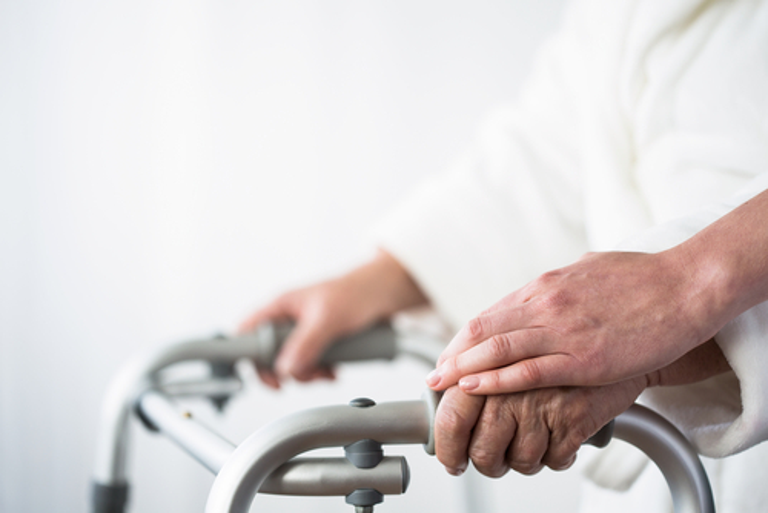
Prompt: The walker handle at pixel (337, 352) length in cm? Digits only.
Response: 12

